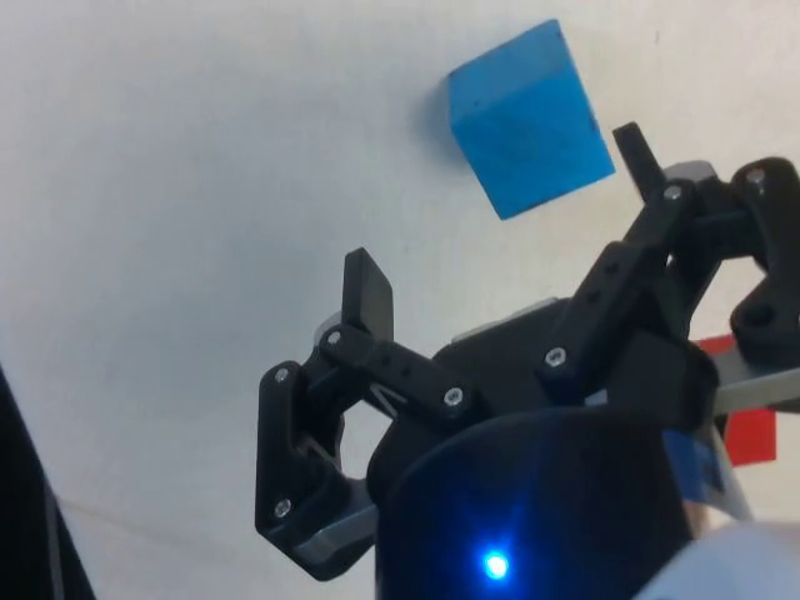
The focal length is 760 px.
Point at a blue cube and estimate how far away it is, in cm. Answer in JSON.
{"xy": [531, 119], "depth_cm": 28.3}
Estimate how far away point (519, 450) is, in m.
0.118
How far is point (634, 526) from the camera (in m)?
0.105
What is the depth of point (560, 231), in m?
0.378
